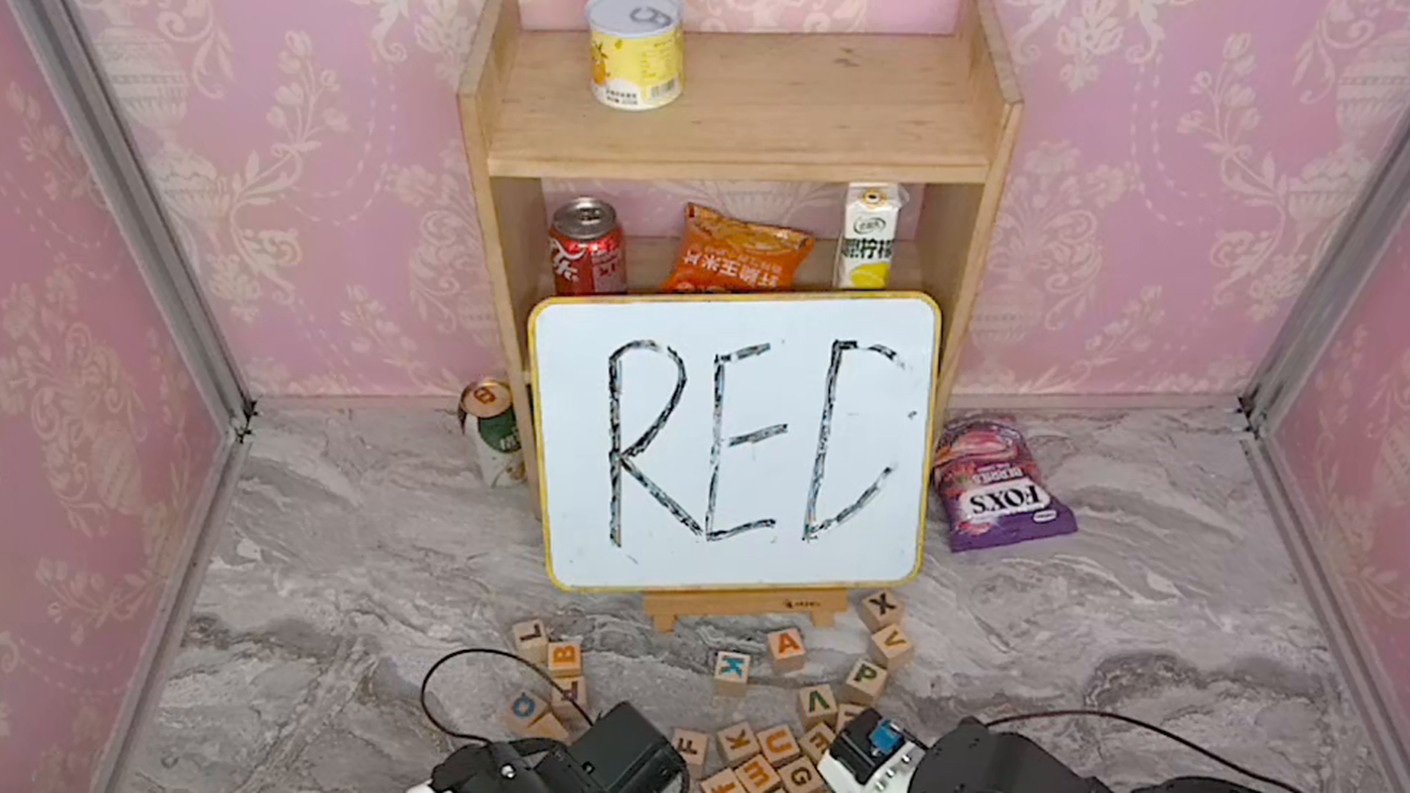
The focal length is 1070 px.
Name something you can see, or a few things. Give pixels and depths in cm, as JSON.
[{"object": "yellow framed whiteboard", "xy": [788, 460], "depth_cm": 95.5}, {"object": "wooden whiteboard stand", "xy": [825, 607], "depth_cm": 100.9}, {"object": "red A letter block", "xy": [783, 649], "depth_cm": 99.4}]
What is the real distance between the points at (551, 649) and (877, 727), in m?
0.45
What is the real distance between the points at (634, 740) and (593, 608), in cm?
40.7
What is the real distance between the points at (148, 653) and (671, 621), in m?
0.53
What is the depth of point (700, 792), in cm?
90.8
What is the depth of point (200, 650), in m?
1.03
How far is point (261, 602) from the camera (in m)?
1.07
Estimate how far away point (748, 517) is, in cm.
98.3
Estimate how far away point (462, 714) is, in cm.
98.7
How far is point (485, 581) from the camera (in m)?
1.08
